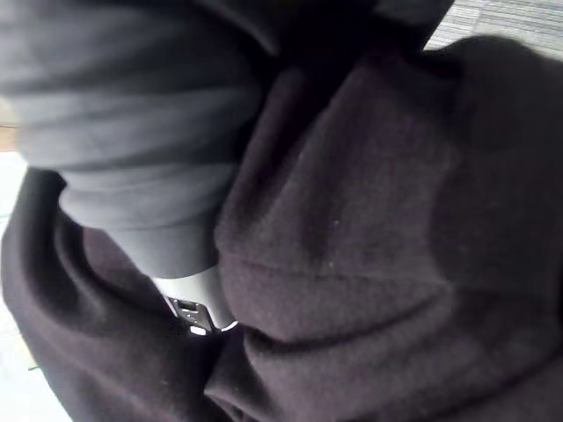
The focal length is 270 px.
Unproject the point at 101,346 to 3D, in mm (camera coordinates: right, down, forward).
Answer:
(-51, 37, 79)

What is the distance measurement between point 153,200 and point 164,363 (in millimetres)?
51

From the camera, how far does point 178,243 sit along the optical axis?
65 millimetres

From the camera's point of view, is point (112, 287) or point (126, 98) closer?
point (126, 98)

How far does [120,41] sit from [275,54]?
30 millimetres

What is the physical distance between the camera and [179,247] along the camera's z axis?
0.216 ft

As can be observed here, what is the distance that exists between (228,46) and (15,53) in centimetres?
3.5

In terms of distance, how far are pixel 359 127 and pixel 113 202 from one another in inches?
2.23

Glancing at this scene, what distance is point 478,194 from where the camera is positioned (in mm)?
49

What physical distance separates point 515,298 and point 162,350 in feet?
0.281

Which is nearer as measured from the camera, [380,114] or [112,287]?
[380,114]

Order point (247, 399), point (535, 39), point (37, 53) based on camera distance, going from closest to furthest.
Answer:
point (37, 53) → point (247, 399) → point (535, 39)

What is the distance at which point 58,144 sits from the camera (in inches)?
2.07

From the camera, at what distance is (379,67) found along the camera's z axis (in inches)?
2.17

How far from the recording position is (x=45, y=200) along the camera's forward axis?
0.081 m

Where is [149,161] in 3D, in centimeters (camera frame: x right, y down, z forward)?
(-2.6, -1.2, 5.5)

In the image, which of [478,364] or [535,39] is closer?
[478,364]

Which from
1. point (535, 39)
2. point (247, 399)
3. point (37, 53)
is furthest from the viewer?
point (535, 39)

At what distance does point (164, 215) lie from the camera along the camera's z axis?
0.061 metres

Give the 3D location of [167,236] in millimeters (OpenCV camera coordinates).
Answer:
(-26, 4, 64)

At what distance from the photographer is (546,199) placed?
4.4 centimetres

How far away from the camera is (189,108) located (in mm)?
52
